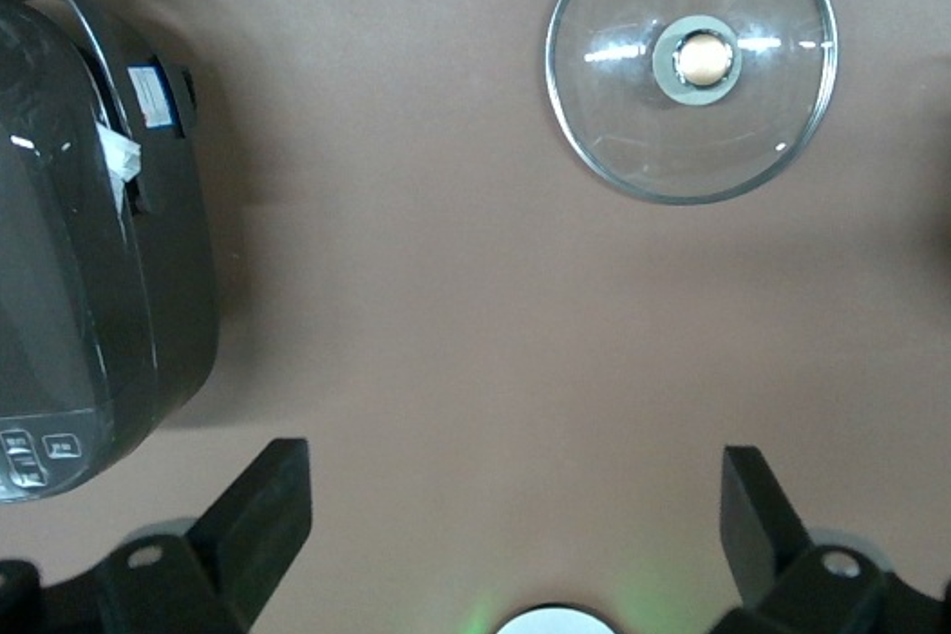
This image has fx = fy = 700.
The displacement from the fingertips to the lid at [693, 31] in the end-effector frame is 4.3 inches to the right, 6.8 inches up and 15.2 inches forward.
